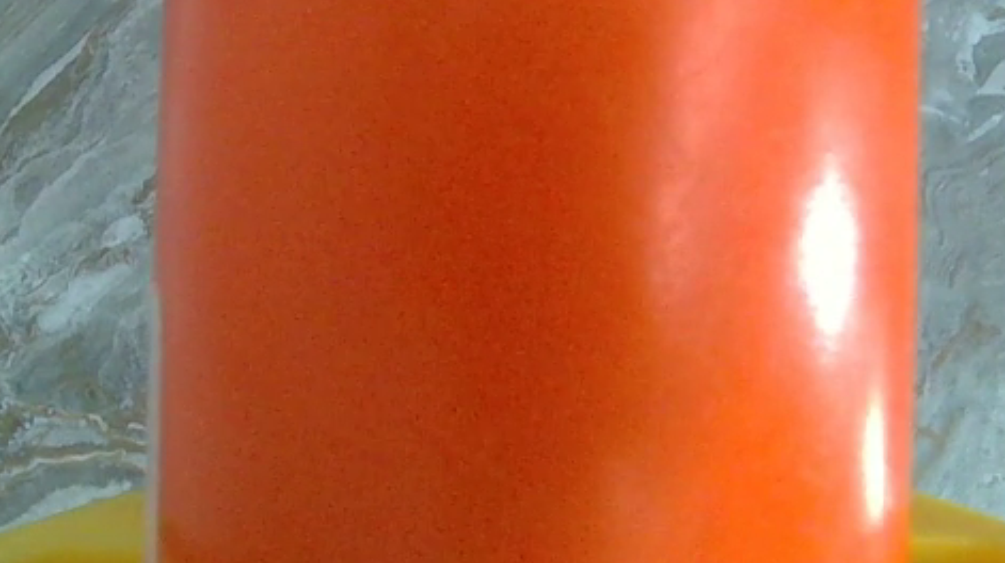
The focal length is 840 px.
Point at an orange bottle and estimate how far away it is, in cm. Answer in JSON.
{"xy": [540, 171], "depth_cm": 4.8}
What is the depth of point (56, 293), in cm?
32.7
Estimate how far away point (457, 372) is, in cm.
4.8
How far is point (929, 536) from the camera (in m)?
0.070
